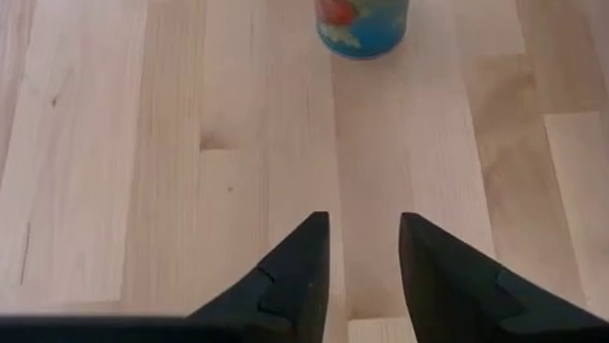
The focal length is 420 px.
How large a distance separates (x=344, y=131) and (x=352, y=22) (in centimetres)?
7.1

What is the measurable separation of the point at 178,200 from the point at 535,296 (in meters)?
0.254

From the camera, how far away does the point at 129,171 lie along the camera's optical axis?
29.7cm

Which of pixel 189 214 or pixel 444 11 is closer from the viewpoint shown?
pixel 189 214

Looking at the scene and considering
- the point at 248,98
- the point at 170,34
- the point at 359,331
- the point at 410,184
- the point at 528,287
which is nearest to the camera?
the point at 528,287

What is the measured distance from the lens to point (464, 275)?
7.0 centimetres

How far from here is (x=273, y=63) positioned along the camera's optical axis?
31.0cm

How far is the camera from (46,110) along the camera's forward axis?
0.319 m

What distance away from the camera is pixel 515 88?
0.284 metres

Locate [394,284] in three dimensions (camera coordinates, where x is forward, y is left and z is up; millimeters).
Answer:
(256, -55, -69)

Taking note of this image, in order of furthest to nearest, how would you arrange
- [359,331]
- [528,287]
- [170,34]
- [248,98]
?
[170,34] > [248,98] > [359,331] > [528,287]

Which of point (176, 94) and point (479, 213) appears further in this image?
point (176, 94)

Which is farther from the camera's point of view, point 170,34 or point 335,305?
point 170,34

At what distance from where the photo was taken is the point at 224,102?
30.5 cm

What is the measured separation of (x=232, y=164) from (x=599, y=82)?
259mm

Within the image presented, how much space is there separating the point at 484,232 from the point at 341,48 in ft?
0.512

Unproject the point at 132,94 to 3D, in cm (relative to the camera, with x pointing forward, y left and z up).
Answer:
(31.5, 12.6, 5.7)

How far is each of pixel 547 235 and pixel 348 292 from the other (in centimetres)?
12.8

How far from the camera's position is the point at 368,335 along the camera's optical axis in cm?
24.9

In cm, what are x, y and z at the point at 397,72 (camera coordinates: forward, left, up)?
(29.7, -6.7, 7.1)

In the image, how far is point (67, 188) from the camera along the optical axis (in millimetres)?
299

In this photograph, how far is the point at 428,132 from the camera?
0.923 feet

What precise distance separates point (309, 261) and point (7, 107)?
33.8 cm
